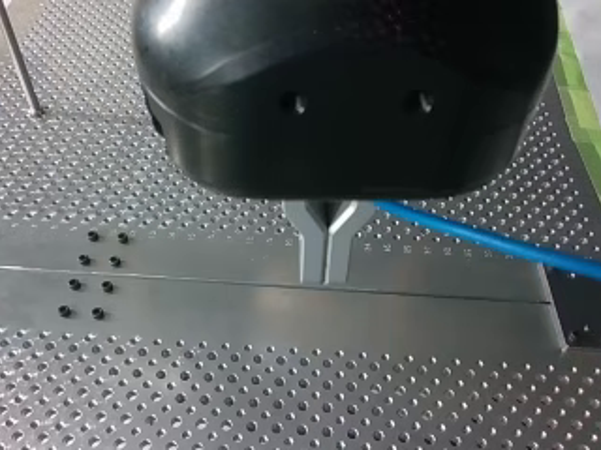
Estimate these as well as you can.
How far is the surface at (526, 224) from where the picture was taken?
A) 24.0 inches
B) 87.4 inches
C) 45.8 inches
A) 24.0 inches
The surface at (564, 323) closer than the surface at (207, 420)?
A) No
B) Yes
A) No
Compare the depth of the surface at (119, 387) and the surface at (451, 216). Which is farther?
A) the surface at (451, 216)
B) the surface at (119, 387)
A) the surface at (451, 216)
